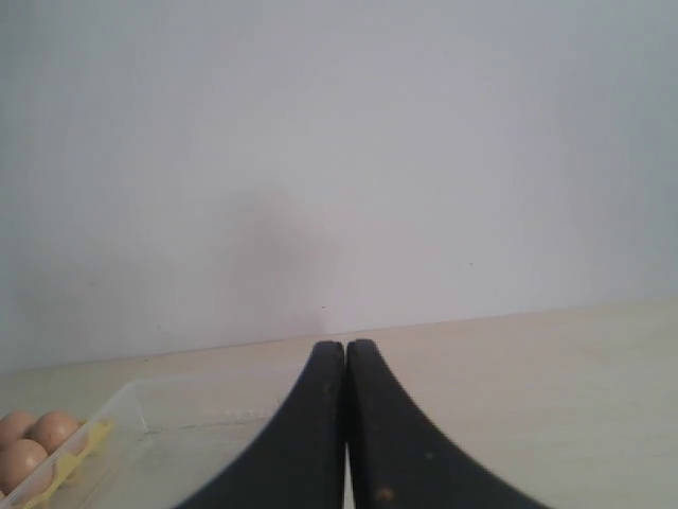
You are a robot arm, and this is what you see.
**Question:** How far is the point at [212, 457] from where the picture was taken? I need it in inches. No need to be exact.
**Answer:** Approximately 20 in.

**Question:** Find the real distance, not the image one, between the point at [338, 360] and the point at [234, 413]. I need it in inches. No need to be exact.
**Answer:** Approximately 19 in.

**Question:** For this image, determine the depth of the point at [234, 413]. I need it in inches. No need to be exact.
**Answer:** Approximately 22 in.

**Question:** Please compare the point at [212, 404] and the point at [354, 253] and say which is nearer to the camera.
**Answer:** The point at [212, 404].

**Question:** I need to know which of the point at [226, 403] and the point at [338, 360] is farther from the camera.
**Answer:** The point at [226, 403].

